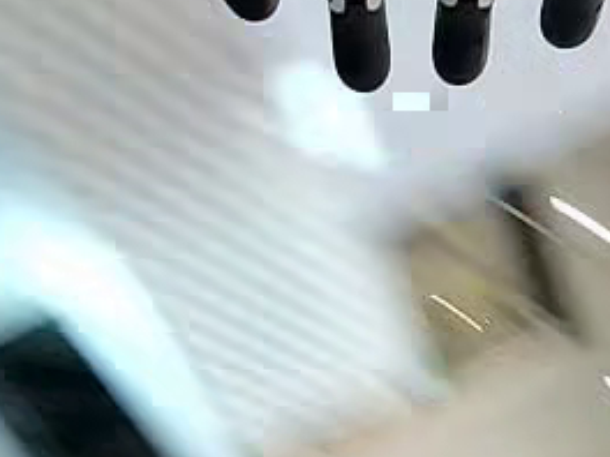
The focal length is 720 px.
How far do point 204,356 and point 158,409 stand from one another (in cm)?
4.3

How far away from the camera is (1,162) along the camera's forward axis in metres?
0.41

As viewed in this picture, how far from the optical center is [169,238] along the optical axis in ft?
1.43

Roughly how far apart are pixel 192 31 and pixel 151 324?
17.3cm

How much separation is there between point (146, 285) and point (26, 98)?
120 millimetres

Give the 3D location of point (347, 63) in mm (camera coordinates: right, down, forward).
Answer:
(11, -41, 177)

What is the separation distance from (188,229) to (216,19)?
0.12m

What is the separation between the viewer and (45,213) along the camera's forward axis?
0.42 m

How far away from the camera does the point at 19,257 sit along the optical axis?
0.42 meters

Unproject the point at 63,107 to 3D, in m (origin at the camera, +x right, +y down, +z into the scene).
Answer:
(-0.123, -0.064, 0.402)

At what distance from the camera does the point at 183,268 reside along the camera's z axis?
443mm

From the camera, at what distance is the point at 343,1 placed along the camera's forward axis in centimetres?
15.7

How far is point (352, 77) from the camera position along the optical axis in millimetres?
182

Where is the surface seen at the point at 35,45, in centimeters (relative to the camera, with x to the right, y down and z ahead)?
(-13.3, -9.3, 39.3)

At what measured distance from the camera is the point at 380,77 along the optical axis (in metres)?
0.18

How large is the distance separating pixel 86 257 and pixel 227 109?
0.12 meters

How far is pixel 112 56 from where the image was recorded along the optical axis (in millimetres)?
397
